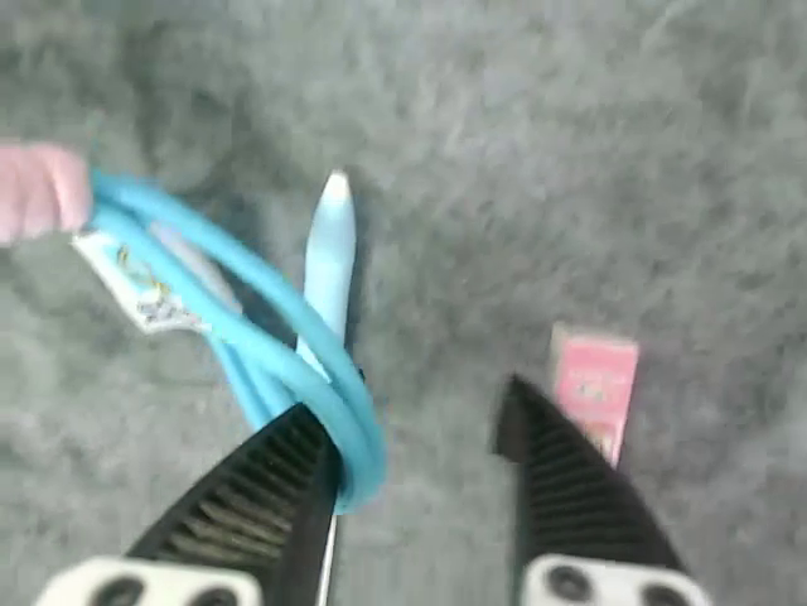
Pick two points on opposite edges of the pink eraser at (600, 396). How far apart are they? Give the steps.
True size ≈ 1.7 cm
Edges: (552, 387), (630, 402)
Size in pixels = √((630 − 552)² + (402 − 387)²) = 79 px
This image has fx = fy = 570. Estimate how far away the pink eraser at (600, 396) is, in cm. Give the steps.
Distance from the camera = focal length × true size ÷ size in pixels = 570 × 1.7 ÷ 79 = 12.3 cm
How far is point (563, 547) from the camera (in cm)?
8.3
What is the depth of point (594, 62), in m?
0.128
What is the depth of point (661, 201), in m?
0.133
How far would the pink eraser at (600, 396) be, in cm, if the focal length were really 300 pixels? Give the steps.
Distance from the camera = focal length × true size ÷ size in pixels = 300 × 1.7 ÷ 79 = 6.5 cm
